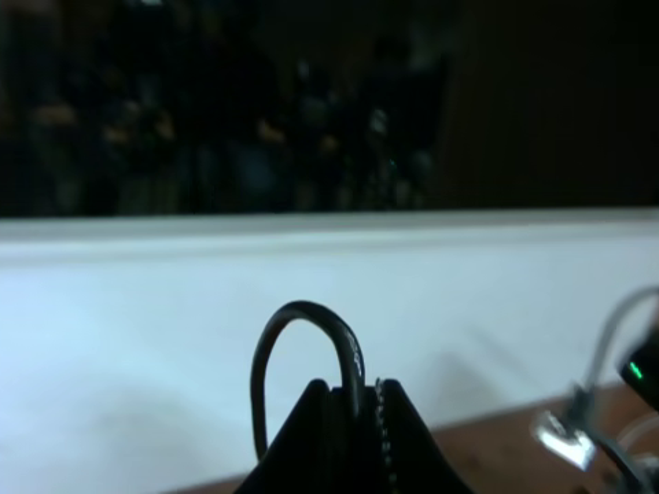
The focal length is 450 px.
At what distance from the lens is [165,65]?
0.468 m

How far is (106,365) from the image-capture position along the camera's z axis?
49.6 cm

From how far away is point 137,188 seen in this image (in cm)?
50.1

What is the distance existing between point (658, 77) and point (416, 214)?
50.7cm

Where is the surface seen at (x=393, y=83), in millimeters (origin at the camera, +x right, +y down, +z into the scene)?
(81, -207, 558)

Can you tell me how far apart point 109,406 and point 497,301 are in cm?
54.3

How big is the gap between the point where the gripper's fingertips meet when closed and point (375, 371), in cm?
57.5

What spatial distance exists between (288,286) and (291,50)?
269mm

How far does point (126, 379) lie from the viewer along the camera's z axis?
0.513 meters

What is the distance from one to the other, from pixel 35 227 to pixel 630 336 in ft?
3.318

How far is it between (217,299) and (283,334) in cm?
9.9

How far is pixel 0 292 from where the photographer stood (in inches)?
16.82

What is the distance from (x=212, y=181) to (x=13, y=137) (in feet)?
0.625

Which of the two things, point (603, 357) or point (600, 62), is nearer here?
point (600, 62)

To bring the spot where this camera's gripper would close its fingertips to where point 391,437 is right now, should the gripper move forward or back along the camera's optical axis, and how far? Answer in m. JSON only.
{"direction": "back", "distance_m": 0.026}

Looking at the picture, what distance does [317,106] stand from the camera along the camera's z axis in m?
0.539

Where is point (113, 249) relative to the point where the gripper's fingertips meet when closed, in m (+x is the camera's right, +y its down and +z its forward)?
(-0.216, -0.032, 0.354)

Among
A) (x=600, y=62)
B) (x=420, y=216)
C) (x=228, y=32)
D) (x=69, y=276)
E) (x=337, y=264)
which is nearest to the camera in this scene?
(x=69, y=276)

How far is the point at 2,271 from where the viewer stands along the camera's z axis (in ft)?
1.382

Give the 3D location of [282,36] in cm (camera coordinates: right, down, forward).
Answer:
(-5.2, -23.2, 49.3)

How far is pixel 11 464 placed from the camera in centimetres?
51.1

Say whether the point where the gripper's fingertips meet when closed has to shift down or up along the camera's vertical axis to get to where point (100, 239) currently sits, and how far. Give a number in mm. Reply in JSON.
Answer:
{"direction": "up", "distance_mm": 41}

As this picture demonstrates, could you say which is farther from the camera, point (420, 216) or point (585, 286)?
point (585, 286)

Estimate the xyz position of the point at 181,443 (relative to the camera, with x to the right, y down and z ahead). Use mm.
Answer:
(-189, 254, 582)

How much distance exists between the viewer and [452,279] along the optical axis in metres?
0.620

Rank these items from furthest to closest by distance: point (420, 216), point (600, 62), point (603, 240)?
1. point (603, 240)
2. point (600, 62)
3. point (420, 216)

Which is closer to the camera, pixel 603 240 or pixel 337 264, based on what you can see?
pixel 337 264
